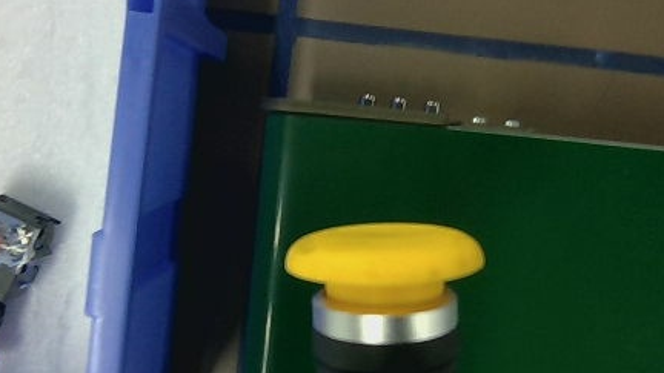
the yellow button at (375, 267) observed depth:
13.4 centimeters
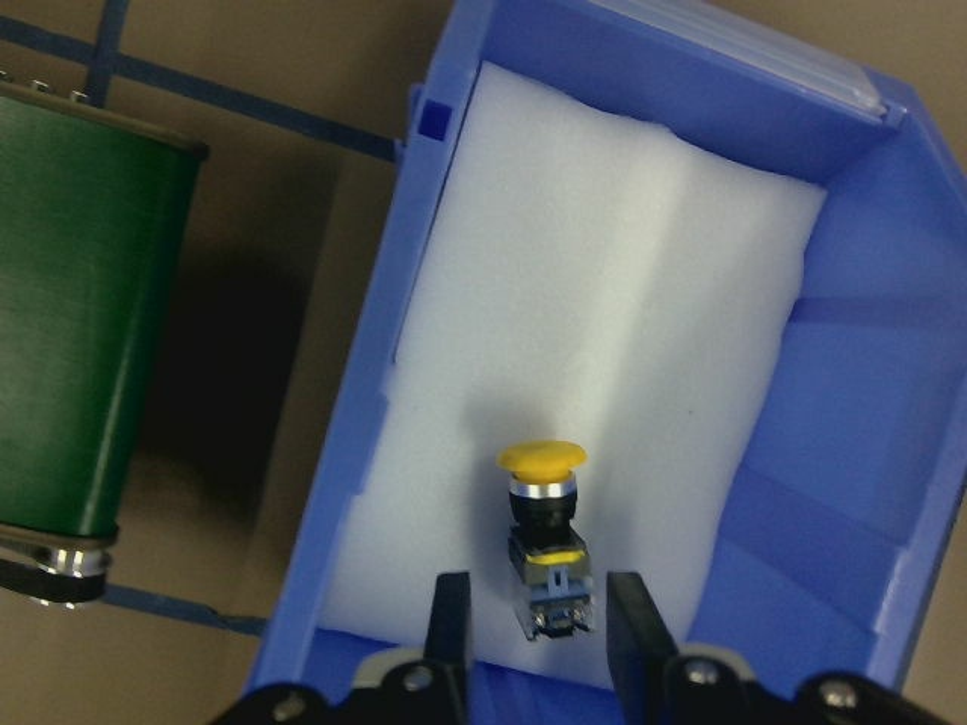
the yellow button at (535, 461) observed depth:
29.2 centimeters
